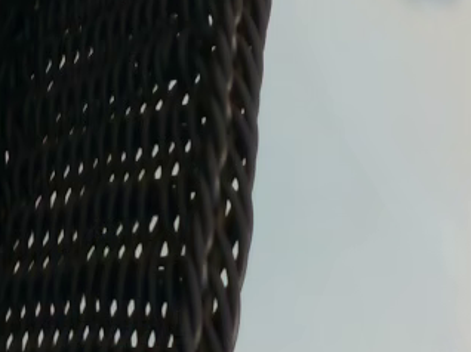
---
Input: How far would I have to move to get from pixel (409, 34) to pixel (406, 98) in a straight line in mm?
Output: 33 mm
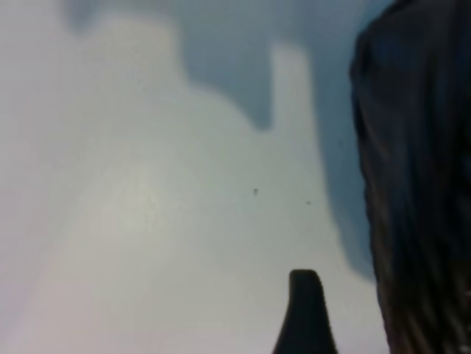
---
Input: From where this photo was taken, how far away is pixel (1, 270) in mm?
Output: 192 mm
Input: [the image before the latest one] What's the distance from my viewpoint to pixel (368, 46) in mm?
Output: 371 mm
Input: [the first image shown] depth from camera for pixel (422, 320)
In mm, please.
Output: 371 mm
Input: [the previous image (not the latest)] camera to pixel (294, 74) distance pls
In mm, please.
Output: 340 mm
